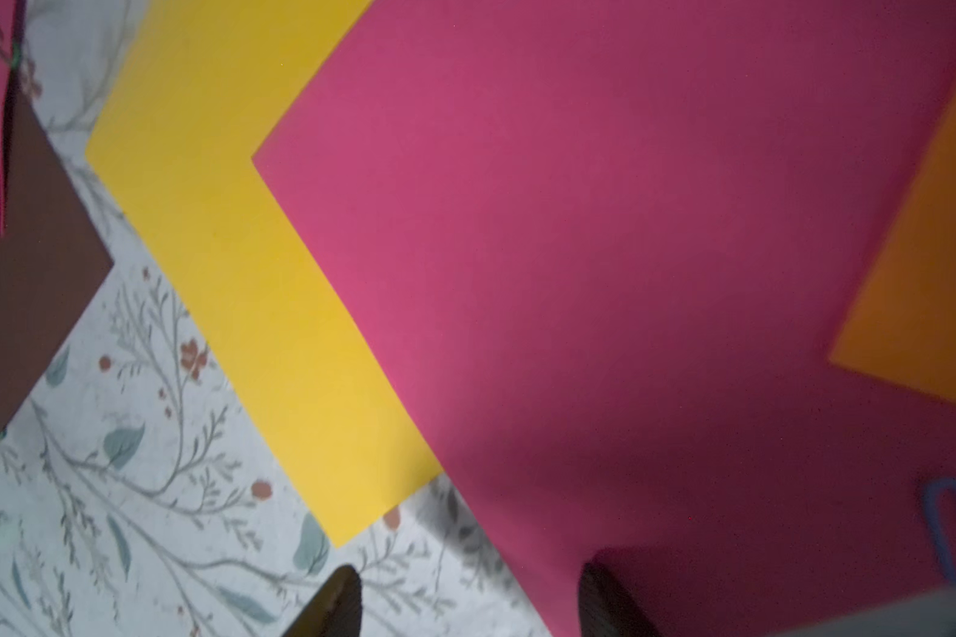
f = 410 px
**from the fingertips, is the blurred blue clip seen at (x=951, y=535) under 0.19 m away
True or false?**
true

